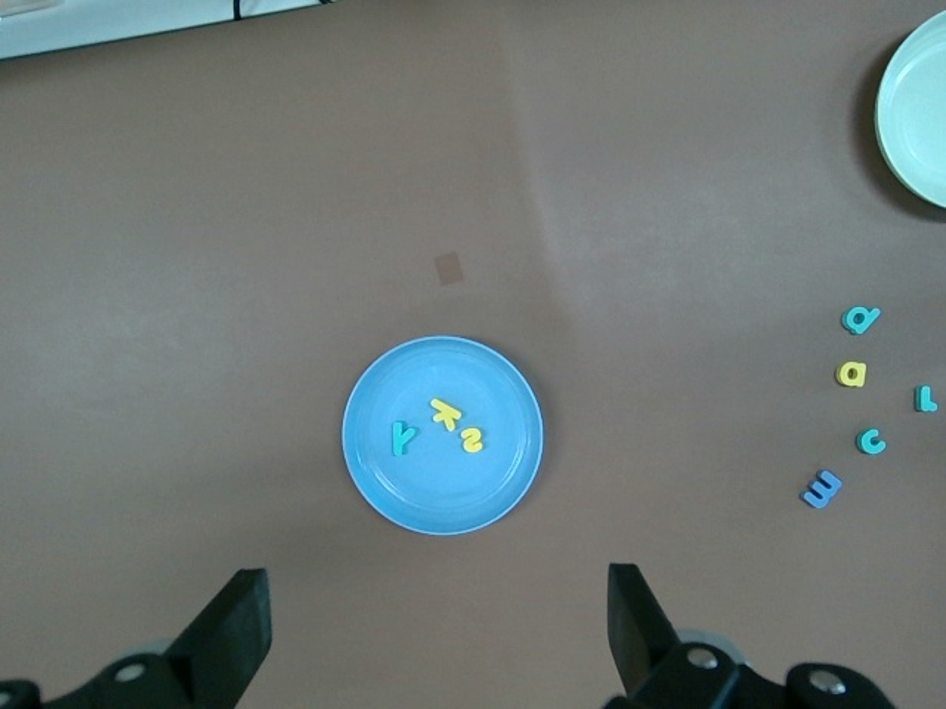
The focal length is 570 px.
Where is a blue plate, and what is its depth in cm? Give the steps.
Pixel: (441, 424)
Edges: (342, 435), (543, 435)
Apparent size = 543 - 342 = 201 px
Actual size ≈ 19.9 cm
Distance = focal length * actual size / apparent size = 570 * 19.9 / 201 = 56.4 cm
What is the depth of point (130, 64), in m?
0.578
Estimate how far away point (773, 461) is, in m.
0.581
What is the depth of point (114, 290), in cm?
58.9
